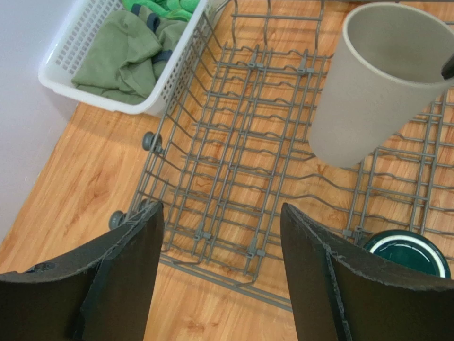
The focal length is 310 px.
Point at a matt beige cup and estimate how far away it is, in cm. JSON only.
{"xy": [398, 44], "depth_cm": 25.5}
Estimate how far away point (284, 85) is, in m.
0.50
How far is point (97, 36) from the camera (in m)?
0.57
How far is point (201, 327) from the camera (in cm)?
42.8
